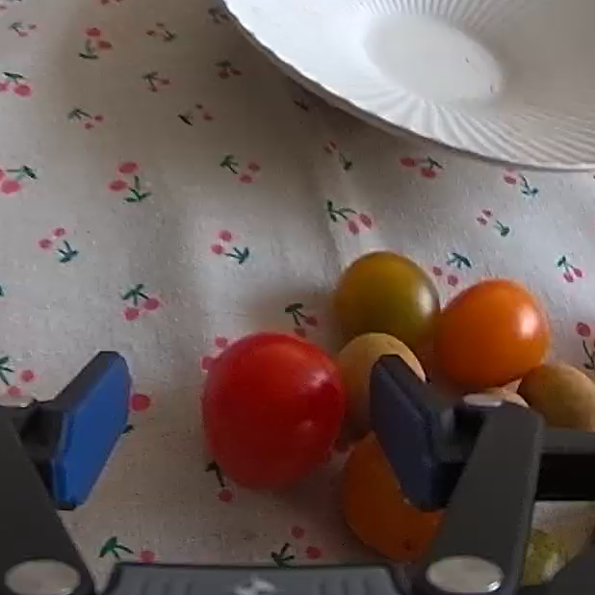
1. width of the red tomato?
3.3 cm
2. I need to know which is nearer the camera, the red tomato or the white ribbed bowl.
the red tomato
